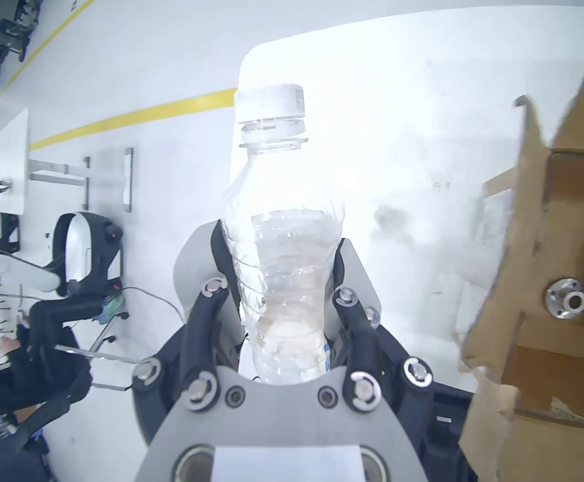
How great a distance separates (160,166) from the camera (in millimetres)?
1463

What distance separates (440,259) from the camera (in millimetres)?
334

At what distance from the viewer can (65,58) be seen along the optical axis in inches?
80.25

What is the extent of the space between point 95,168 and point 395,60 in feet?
7.79

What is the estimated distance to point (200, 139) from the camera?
130.0 cm

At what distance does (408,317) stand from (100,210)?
7.691 ft

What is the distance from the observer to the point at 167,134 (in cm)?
141.8

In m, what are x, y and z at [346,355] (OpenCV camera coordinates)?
(0.021, 0.038, 0.074)

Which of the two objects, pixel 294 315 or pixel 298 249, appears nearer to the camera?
pixel 298 249

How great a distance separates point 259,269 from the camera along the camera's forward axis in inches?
4.20

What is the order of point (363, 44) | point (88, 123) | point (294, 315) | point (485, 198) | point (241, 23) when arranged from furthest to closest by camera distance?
1. point (88, 123)
2. point (241, 23)
3. point (363, 44)
4. point (485, 198)
5. point (294, 315)

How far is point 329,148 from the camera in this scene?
0.39 m

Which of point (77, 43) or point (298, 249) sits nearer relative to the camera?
point (298, 249)

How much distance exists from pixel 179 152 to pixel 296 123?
1548mm

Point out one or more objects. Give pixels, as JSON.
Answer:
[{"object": "flange", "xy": [566, 298]}, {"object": "box", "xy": [524, 256]}]

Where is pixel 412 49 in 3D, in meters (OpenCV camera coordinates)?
(0.204, -0.313, 0.326)

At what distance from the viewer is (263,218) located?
0.313ft

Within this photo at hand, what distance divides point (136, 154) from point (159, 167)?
291 mm
